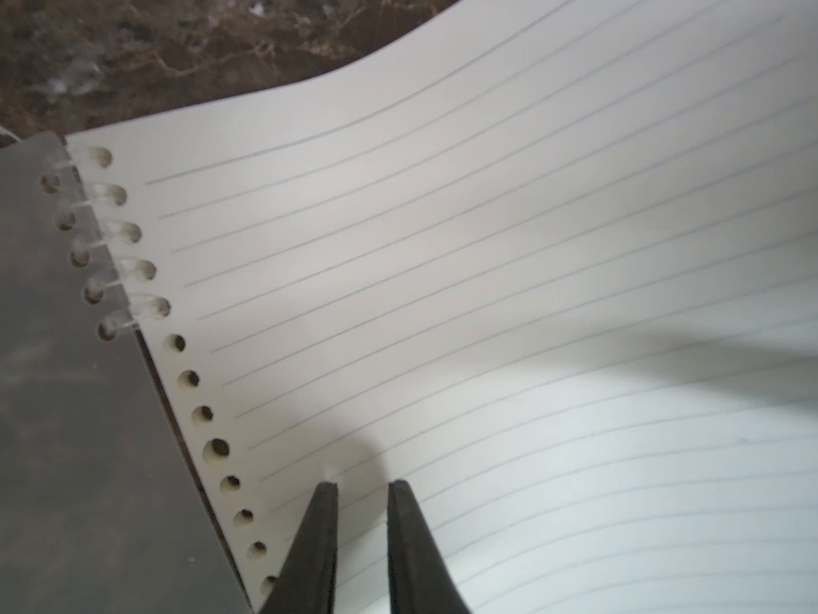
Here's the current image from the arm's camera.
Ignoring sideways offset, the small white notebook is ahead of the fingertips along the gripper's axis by 3.2 centimetres.
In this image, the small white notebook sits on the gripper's right.
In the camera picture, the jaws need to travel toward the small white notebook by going up.
